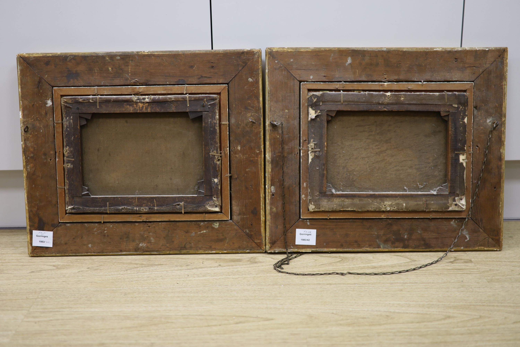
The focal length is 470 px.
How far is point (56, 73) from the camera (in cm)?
89.4
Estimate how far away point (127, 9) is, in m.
0.959
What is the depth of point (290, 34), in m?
0.966
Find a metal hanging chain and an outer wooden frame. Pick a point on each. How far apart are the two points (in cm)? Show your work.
Metal hanging chain: pixel (293, 255), depth: about 91.6 cm
Outer wooden frame: pixel (138, 76), depth: about 89.7 cm
Gap in the image plane: about 45.2 cm
Depth gap = 91.6 - 89.7 = 1.9 cm
Distance = sqrt(gap in the image plane^2 + depth gap^2) = sqrt(45.2^2 + 1.9^2) = 45.2 cm
